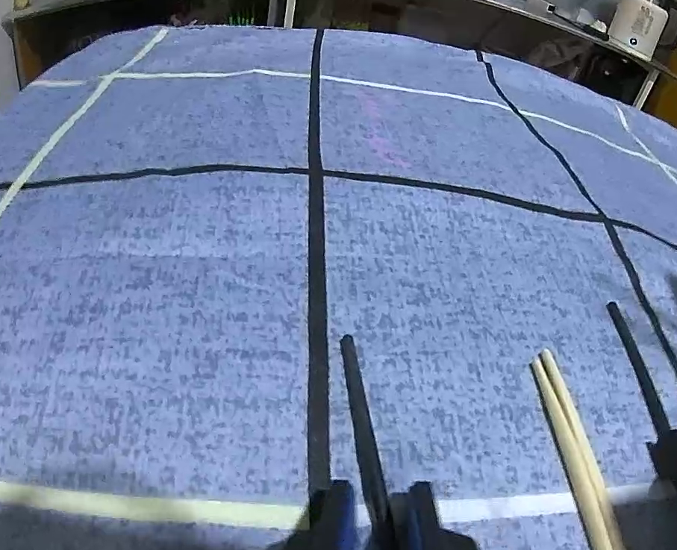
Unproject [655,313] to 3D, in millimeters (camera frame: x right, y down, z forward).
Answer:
(158, 11, 191)

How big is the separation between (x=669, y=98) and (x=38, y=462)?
1.651 meters

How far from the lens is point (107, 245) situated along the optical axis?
0.567 ft

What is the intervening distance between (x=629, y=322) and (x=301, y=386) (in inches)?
6.05

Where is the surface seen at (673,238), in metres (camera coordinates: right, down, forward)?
(0.223, -0.038, 0.252)

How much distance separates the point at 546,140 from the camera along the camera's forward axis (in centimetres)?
30.9

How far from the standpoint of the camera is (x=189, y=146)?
0.232 m

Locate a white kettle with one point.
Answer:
[642,17]

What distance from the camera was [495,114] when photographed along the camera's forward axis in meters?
0.327

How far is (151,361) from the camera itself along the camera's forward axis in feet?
0.453

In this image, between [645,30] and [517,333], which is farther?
[645,30]

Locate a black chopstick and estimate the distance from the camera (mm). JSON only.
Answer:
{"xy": [357, 403], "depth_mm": 137}

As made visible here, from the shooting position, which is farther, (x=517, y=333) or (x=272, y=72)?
(x=272, y=72)

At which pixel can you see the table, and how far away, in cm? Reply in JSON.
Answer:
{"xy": [123, 313], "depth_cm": 15.0}

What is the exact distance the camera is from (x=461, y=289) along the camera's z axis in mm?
179

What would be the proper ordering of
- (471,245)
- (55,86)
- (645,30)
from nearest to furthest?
1. (471,245)
2. (55,86)
3. (645,30)

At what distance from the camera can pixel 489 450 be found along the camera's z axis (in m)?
0.130

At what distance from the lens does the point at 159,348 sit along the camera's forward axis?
0.465ft

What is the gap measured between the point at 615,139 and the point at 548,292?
0.284 meters

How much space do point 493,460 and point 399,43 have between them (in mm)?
411
